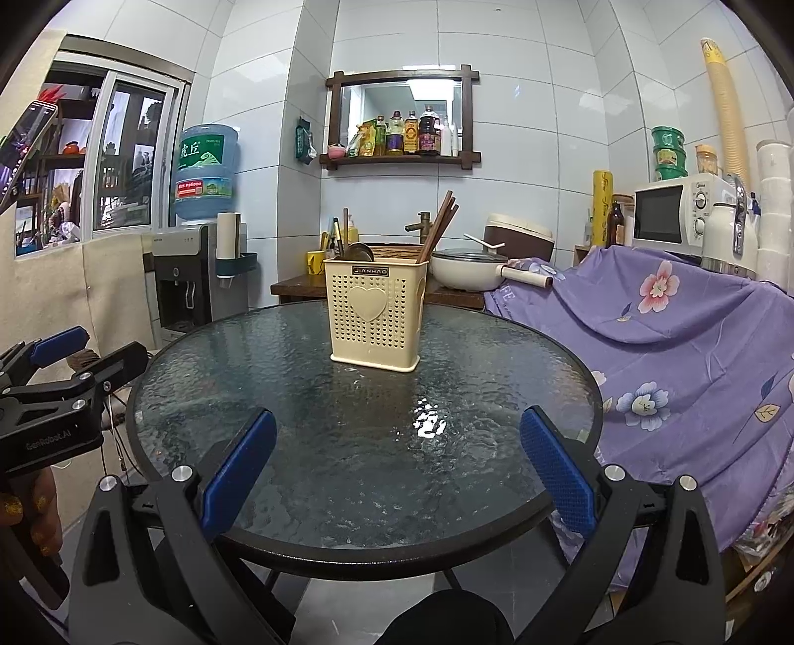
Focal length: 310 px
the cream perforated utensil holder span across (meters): 0.136
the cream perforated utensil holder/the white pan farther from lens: white pan
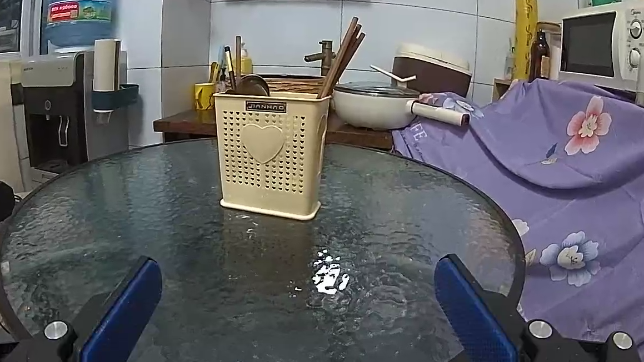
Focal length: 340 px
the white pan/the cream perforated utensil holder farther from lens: white pan
